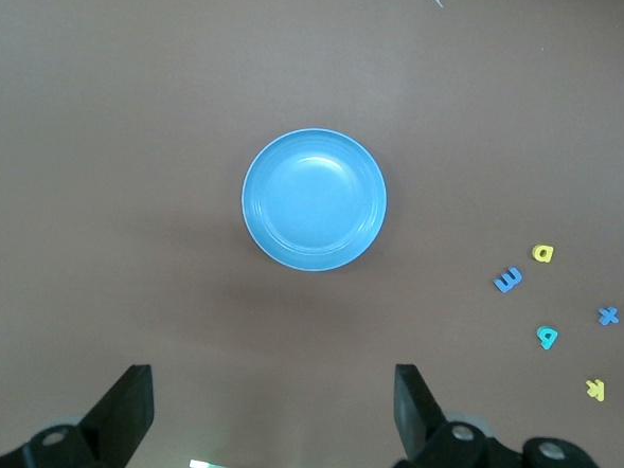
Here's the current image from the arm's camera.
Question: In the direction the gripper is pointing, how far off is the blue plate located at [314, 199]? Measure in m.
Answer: About 0.421 m

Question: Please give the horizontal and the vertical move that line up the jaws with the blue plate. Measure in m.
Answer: 0.028 m to the right and 0.052 m up

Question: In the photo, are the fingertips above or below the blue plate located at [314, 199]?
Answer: Below

